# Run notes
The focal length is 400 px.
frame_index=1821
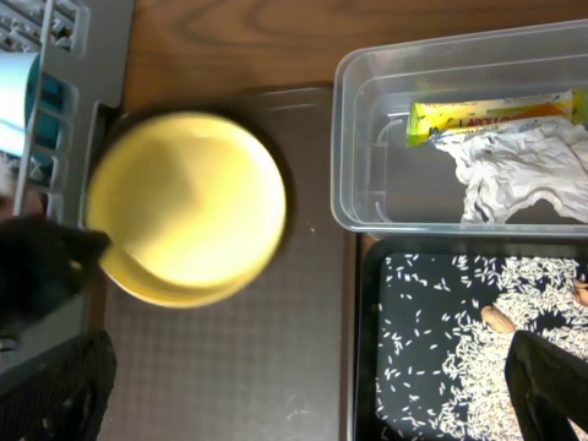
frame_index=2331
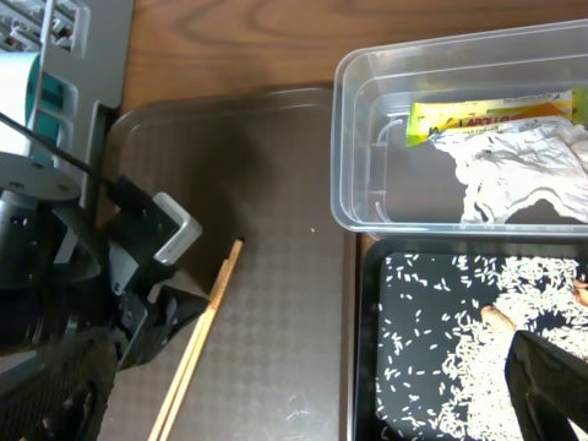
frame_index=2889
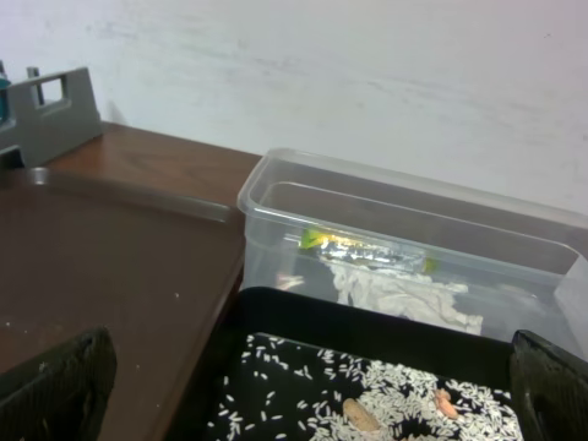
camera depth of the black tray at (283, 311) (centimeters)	31
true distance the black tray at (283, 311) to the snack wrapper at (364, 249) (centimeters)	8
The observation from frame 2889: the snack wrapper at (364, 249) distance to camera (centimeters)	29
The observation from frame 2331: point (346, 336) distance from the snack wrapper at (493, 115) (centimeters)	22
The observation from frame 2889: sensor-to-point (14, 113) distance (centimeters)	45
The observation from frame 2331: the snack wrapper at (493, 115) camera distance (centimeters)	31
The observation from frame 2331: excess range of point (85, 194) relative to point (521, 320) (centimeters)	13
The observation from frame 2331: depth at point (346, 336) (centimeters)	35
